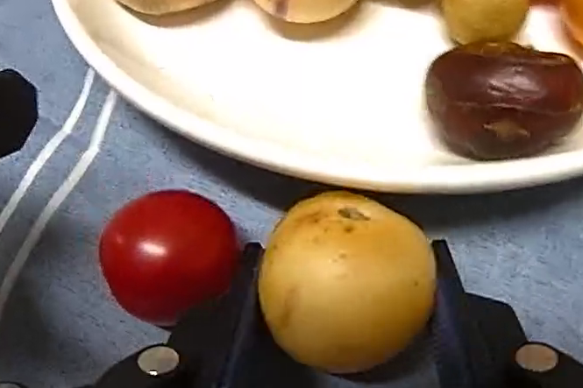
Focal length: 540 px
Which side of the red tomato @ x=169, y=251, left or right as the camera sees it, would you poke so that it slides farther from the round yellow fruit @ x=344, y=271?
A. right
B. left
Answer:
A. right
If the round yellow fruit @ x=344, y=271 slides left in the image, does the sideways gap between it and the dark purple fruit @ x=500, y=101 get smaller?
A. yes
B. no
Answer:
B. no
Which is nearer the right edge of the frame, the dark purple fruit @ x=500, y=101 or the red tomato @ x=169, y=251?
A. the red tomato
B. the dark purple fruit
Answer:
B. the dark purple fruit
